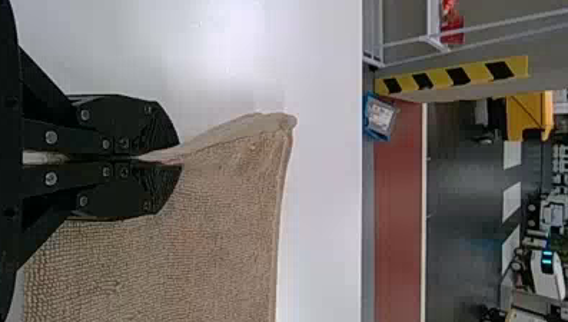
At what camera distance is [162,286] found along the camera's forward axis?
205 mm

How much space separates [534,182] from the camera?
8.258 m

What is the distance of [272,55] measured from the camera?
0.269m

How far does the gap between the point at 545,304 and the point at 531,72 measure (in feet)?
17.094

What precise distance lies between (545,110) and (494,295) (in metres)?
3.213

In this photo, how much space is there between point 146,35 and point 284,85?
12.3 centimetres

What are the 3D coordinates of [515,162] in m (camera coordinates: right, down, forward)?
(4.697, 0.029, 6.251)

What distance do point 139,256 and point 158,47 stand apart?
134 millimetres

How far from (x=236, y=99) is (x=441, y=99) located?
2398 mm

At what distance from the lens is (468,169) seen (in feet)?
12.532

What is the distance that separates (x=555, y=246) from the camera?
6.811 m

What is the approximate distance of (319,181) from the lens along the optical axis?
1.050ft

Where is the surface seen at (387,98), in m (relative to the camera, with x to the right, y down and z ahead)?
(0.727, -0.446, 2.187)

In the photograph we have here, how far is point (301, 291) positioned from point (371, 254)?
191.5 cm

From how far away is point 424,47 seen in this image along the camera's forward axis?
1739 millimetres

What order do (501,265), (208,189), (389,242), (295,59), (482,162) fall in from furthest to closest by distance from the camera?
1. (501,265)
2. (482,162)
3. (389,242)
4. (295,59)
5. (208,189)

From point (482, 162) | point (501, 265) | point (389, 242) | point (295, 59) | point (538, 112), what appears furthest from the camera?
point (501, 265)

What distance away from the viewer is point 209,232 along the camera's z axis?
229 millimetres

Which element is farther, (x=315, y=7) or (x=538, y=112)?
(x=538, y=112)

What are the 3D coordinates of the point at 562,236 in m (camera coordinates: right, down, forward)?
(6.364, 1.732, 7.067)

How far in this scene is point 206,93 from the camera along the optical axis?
223mm

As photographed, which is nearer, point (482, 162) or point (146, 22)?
point (146, 22)

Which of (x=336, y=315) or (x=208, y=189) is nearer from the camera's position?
(x=208, y=189)
